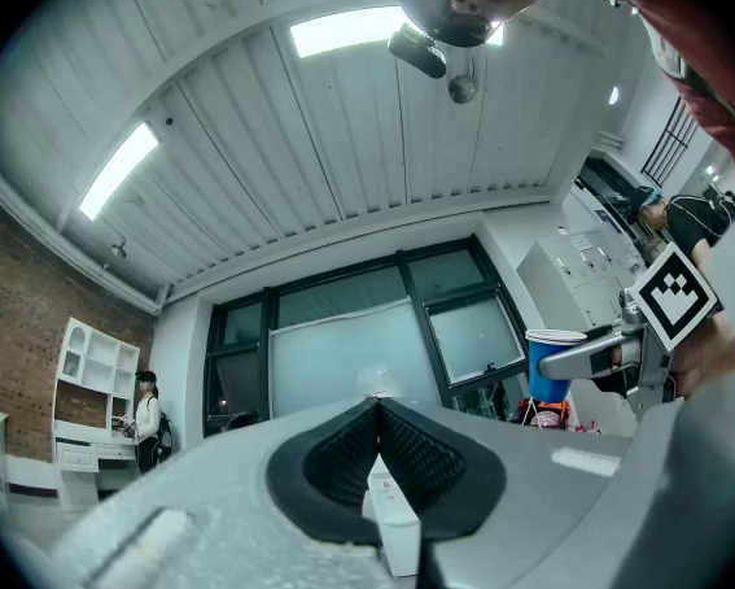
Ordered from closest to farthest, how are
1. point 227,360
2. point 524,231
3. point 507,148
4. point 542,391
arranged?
point 542,391, point 507,148, point 524,231, point 227,360

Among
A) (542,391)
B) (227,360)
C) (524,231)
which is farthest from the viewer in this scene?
(227,360)

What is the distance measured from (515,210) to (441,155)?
114.5cm

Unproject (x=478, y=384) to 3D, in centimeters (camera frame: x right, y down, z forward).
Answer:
(93.4, 75.5, 140.5)

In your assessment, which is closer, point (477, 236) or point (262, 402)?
point (262, 402)

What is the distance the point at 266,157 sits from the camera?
4.294 ft

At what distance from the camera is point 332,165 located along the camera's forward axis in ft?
4.922

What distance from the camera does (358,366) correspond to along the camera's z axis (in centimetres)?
173.6

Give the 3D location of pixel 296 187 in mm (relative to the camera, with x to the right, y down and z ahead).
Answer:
(-645, -966, 1605)

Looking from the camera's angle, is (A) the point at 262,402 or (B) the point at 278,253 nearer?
(A) the point at 262,402

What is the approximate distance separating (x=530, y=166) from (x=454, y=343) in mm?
2201

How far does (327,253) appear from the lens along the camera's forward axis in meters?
2.031

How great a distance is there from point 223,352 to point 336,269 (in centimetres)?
166.3

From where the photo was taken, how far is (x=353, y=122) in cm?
121.6

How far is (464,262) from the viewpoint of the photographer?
7.030 ft

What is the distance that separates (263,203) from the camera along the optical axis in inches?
64.97

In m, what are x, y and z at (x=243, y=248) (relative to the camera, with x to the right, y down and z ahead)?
(-1.432, -0.539, 2.035)

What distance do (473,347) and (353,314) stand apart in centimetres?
121.1

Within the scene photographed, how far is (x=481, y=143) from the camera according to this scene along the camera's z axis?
141.0cm

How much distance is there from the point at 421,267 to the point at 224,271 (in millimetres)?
2358

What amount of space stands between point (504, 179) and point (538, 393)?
99.80 inches

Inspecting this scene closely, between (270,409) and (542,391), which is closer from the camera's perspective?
(542,391)

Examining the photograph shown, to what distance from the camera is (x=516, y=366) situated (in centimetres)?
139.3
